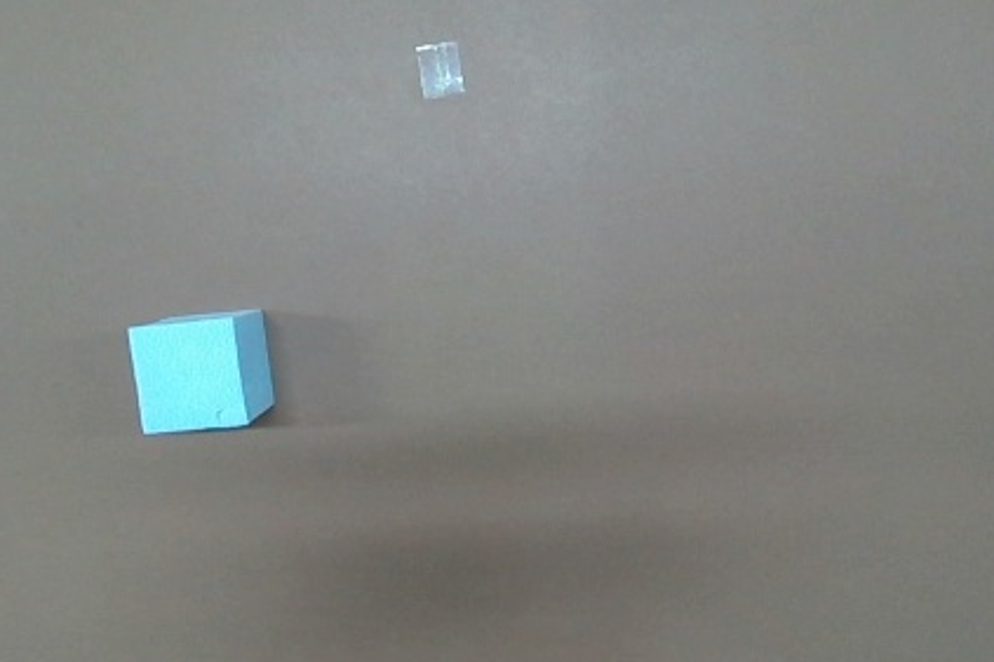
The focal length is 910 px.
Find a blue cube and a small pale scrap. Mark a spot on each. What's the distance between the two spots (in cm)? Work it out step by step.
Blue cube: pixel (203, 369), depth ≈ 49.9 cm
Small pale scrap: pixel (440, 66), depth ≈ 52.5 cm
Offset across the image ≈ 21.7 cm
Depth offset = 52.5 - 49.9 = 2.6 cm
Straight-line distance = √(offset across the image² + depth offset²) = √(21.7² + 2.6²) = 21.9 cm
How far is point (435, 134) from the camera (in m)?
0.531
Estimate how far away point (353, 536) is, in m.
0.570
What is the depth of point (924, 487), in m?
0.552
